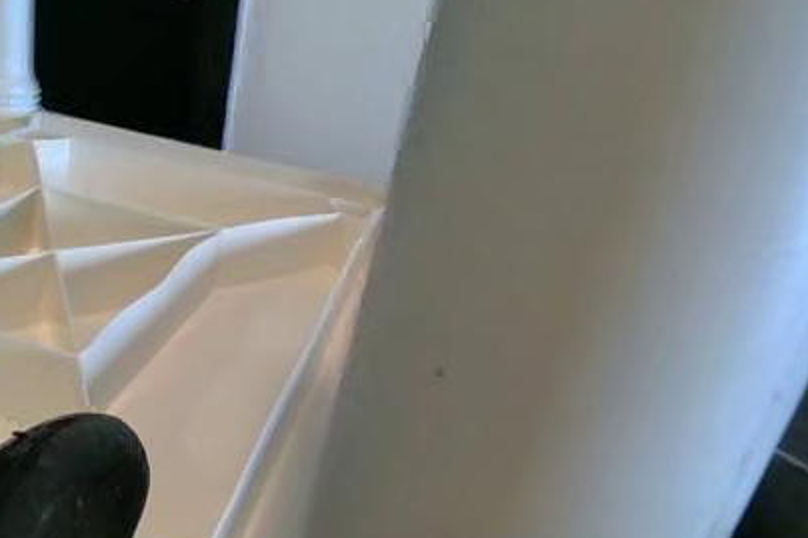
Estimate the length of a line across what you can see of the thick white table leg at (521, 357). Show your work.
Real span ~ 3.5 cm
Endpoints: (362, 316), (782, 425)
Span in the image = sqrt((782 - 362)**2 + (425 - 316)**2) = 434 px
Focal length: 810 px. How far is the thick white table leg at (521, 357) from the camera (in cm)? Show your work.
Depth = focal length * real span / span in the image = 810 * 3.5 / 434 = 6.5 cm
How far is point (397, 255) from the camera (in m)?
0.068
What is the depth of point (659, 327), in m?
0.059
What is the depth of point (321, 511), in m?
0.077
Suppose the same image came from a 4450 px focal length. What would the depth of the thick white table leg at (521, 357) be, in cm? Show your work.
Depth = focal length * real span / span in the image = 4450 * 3.5 / 434 = 35.9 cm
